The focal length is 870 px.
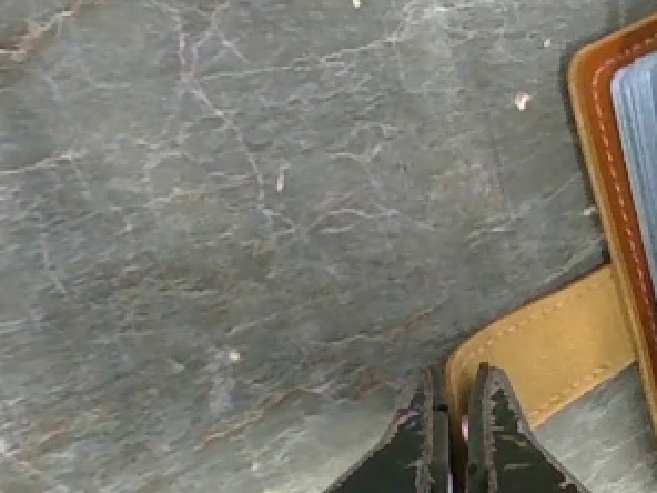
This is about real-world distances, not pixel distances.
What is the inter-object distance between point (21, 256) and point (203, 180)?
0.026m

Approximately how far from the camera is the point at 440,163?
0.143 m

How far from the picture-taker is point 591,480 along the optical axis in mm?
171

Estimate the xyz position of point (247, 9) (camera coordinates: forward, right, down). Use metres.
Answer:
(0.127, -0.011, -0.033)

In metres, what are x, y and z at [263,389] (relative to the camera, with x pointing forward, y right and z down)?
(0.140, -0.010, 0.023)

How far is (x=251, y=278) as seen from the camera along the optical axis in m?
0.135

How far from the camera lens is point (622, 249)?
0.504 feet

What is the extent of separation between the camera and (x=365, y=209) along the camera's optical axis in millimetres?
140

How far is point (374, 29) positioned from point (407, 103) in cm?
1.2

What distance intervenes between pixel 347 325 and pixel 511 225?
34 mm

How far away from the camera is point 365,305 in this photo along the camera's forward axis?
143mm

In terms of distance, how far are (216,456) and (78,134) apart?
5.2 cm

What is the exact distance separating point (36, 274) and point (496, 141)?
0.242ft

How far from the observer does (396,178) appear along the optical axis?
0.141m

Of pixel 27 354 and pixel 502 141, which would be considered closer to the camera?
pixel 27 354

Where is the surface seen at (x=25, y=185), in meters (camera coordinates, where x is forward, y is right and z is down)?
(0.121, -0.039, -0.008)

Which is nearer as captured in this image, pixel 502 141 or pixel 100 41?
pixel 100 41

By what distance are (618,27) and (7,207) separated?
0.339 feet

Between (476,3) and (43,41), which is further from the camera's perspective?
(476,3)

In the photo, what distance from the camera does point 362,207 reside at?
14.0 cm

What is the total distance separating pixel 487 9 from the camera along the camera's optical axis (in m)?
0.141
